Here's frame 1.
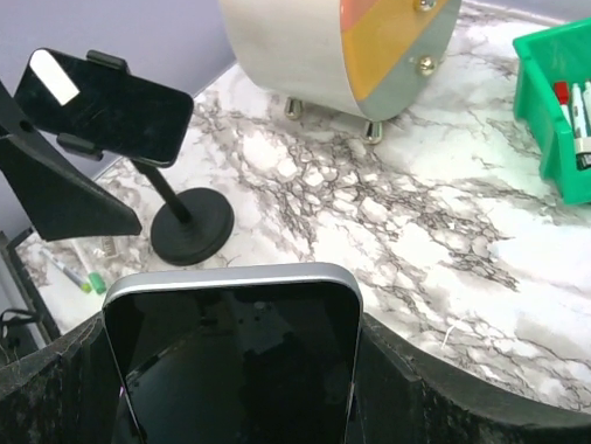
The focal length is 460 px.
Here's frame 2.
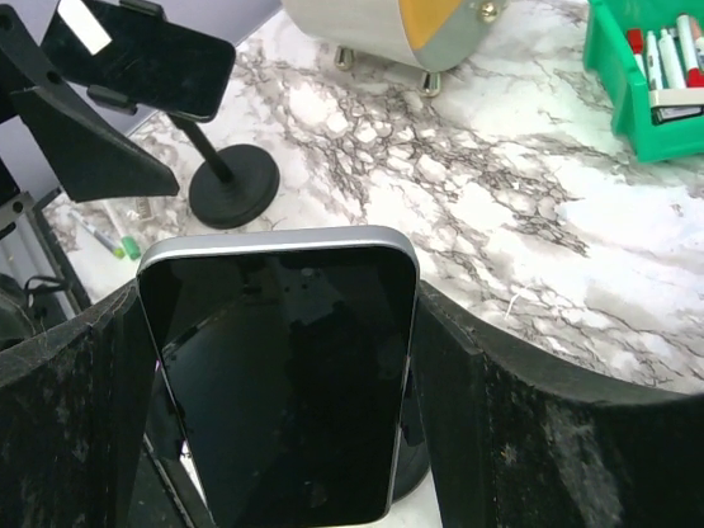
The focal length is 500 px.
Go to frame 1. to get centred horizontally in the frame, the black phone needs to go right.
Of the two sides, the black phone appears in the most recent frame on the left.
